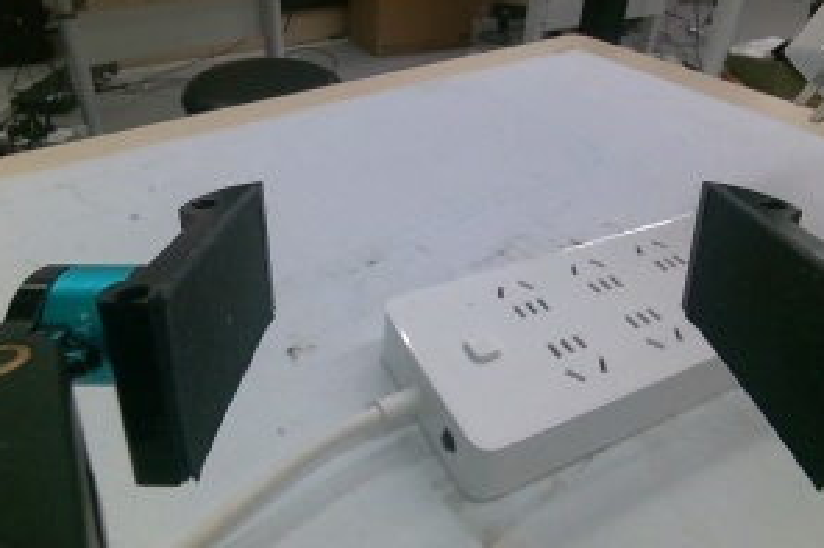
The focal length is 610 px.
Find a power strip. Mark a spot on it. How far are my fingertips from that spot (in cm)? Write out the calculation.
Where the fingertips would meet: at (477, 254), depth ≈ 11.4 cm
Power strip: at (549, 351), depth ≈ 24.5 cm
Forward = object depth - fingertip depth = 24.5 - 11.4 = 13.1 cm
Right of the fingertips ≈ 4.0 cm
Down from the fingertips ≈ 4.8 cm
Total distance = sqrt(forward^2 + right^2 + down^2) = sqrt(13.1^2 + 4.0^2 + 4.8^2) = 14.5 cm
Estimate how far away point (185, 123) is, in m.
0.486
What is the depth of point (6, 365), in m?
0.061
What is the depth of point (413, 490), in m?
0.223
